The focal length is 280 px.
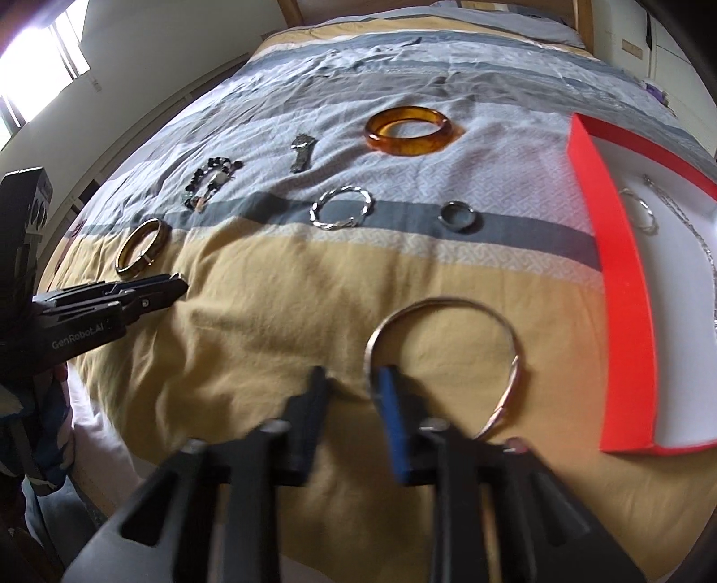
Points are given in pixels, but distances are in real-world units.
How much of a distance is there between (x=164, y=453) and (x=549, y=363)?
7.84 inches

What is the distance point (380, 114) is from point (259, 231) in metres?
0.16

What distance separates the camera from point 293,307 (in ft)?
0.44

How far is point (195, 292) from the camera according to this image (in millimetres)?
153

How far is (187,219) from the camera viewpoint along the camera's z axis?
0.699ft

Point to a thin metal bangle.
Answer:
[447, 302]

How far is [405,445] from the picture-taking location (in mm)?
70

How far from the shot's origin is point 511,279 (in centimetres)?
11.4

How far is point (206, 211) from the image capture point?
8.05 inches

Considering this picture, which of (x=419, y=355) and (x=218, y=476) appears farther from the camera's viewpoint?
(x=419, y=355)

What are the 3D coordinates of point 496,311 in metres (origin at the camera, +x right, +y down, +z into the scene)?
(0.062, 0.004, 0.110)

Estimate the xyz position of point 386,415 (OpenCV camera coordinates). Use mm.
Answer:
(11, 39, 90)

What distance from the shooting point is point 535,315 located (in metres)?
0.10

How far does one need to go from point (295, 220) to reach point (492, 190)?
0.12m

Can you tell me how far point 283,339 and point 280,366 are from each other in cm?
1.3

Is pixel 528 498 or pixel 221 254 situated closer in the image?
pixel 528 498

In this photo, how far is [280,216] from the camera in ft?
0.57

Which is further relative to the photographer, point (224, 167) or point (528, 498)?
point (224, 167)
